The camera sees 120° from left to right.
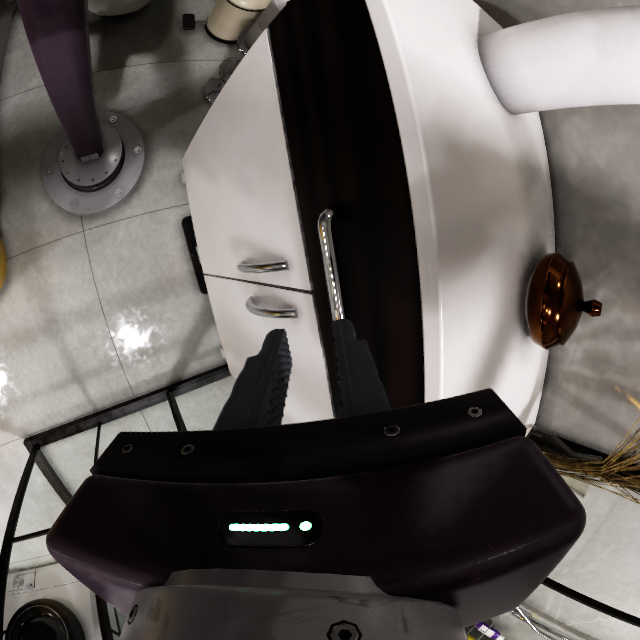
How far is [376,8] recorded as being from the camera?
144mm

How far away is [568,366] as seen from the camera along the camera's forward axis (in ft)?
1.40

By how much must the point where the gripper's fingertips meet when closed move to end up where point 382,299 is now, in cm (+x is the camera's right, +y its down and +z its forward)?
(6.2, -3.2, 8.8)

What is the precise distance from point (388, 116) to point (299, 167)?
0.458 feet

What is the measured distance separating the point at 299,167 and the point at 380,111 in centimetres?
13.3

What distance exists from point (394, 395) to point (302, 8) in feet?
1.42

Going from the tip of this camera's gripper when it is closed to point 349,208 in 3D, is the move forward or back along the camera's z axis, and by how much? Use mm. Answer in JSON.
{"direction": "forward", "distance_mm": 82}

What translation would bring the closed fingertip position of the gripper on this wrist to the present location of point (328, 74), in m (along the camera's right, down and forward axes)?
(0.013, -0.245, 0.038)

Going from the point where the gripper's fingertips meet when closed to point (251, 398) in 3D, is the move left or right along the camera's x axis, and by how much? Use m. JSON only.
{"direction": "left", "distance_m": 0.020}

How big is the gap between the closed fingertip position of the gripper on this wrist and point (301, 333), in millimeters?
249

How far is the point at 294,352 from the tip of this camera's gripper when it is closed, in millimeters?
295

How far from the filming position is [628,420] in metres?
0.32

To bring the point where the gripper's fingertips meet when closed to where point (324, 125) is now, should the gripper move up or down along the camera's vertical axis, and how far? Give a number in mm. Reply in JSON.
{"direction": "up", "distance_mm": 202}

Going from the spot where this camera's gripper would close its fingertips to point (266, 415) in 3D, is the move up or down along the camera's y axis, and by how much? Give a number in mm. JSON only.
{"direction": "down", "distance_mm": 22}

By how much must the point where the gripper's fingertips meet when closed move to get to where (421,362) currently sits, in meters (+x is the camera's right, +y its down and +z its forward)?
(0.093, 0.023, 0.070)

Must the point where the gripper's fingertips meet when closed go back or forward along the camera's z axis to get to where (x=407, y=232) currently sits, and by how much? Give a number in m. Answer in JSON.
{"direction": "forward", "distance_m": 0.039}

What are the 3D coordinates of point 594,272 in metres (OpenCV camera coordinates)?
(0.441, -0.076, 0.348)

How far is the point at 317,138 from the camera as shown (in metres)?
0.27

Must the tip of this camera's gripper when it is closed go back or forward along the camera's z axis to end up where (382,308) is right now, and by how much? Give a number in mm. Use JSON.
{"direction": "forward", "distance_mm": 92}

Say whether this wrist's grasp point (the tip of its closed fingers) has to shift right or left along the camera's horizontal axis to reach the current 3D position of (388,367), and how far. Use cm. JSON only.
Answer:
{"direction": "right", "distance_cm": 7.3}
